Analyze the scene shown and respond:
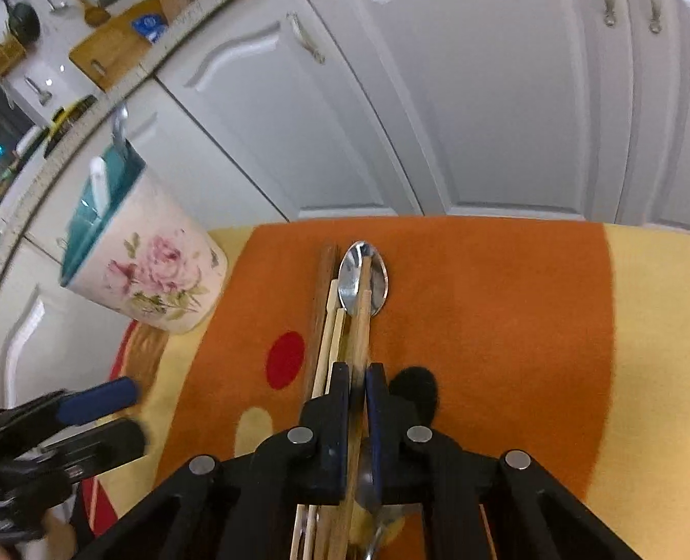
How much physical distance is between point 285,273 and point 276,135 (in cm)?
54.3

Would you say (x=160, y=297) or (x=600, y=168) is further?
(x=600, y=168)

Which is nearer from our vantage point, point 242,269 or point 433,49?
point 242,269

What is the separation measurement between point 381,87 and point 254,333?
44.8cm

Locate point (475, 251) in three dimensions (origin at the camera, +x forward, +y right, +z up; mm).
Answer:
(155, 68, 16)

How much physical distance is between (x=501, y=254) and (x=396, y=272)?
0.190 feet

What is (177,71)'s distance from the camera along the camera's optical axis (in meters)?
0.513

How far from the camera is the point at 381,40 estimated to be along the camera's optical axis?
1.202 feet

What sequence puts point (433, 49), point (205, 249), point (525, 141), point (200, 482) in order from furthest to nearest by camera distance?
point (525, 141), point (433, 49), point (205, 249), point (200, 482)

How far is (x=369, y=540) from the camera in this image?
0.103m

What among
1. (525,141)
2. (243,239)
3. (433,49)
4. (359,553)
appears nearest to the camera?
(359,553)

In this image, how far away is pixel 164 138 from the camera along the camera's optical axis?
60.7cm

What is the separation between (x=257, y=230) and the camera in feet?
0.874

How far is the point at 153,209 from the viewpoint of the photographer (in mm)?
185

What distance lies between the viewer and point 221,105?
1.949ft

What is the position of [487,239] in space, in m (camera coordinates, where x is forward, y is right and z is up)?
(0.155, 0.075, 0.022)

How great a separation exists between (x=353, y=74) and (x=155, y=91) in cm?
48.8

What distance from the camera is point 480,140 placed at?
0.468 metres

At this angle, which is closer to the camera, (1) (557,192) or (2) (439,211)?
(1) (557,192)

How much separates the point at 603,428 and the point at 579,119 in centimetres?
46.8

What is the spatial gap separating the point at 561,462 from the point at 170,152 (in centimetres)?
83.0

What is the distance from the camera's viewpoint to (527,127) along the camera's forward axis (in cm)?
40.0

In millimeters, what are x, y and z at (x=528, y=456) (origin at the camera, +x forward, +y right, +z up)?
(62, 47, -45)
